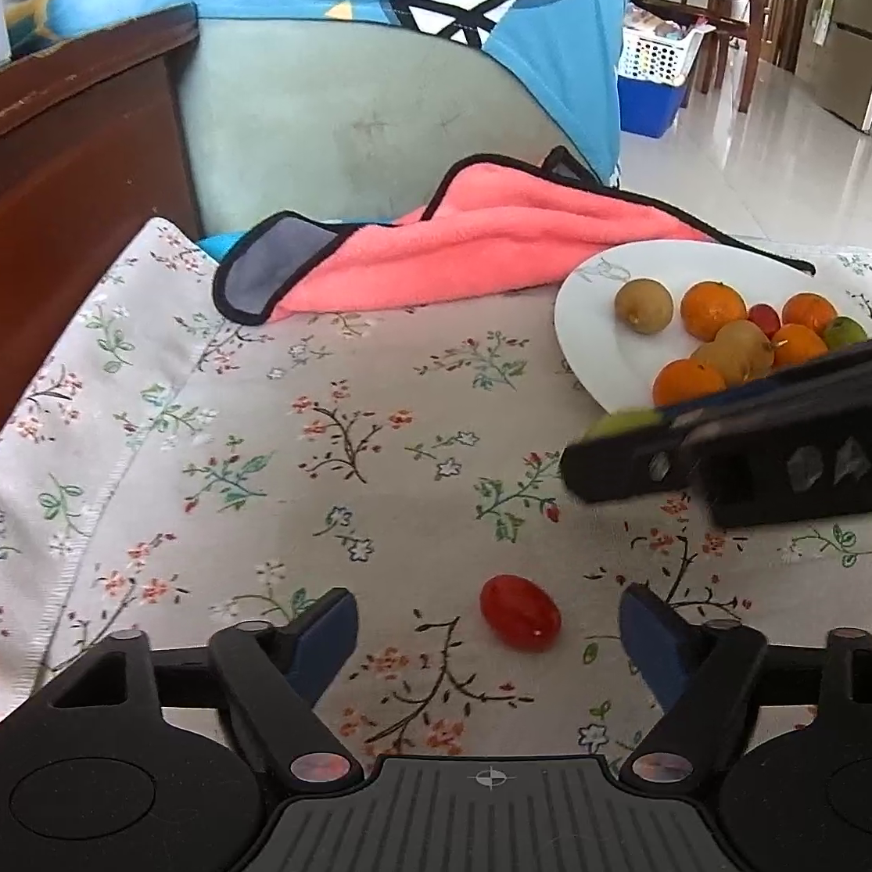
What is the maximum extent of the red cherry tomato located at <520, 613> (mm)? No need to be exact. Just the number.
28

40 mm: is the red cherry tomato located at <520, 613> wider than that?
no

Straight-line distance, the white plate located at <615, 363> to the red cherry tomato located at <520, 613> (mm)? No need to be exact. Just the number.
133

